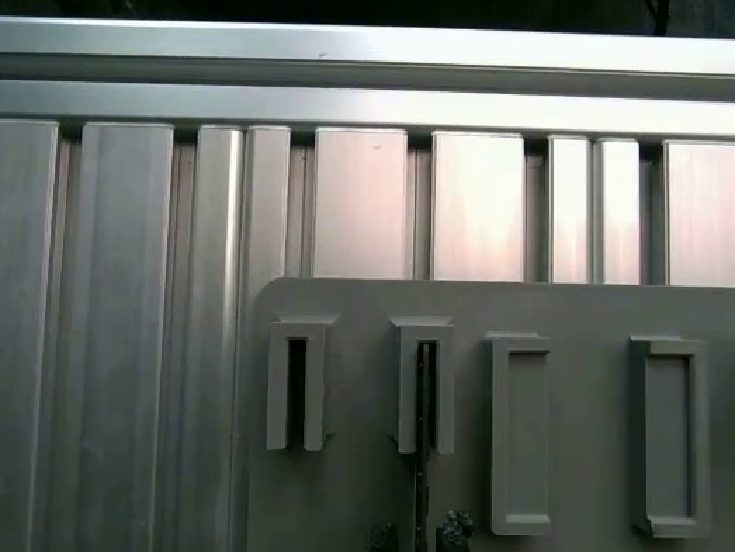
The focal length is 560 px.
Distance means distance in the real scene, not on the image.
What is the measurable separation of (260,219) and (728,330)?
157 millimetres

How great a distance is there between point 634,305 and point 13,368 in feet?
0.662

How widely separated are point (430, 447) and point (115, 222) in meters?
0.123

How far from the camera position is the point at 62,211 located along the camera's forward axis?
0.183 metres

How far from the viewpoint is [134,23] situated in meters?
0.186

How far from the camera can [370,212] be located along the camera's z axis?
0.607ft

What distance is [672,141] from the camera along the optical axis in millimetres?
191

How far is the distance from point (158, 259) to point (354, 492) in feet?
0.322

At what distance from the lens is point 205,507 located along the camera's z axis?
0.576ft

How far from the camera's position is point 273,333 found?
6.10 inches

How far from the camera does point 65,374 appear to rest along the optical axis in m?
0.178

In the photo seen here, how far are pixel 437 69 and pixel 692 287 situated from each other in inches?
4.35

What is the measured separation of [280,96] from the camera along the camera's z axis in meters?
0.187

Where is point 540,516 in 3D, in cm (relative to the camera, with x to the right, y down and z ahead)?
(5.2, 7.2, 16.4)

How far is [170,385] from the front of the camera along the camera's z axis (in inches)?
7.03

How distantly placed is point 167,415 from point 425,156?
0.395ft

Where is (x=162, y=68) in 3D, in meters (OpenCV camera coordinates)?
(-0.069, -0.070, 0.187)

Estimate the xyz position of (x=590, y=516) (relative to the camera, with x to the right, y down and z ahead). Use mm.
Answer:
(71, 76, 173)
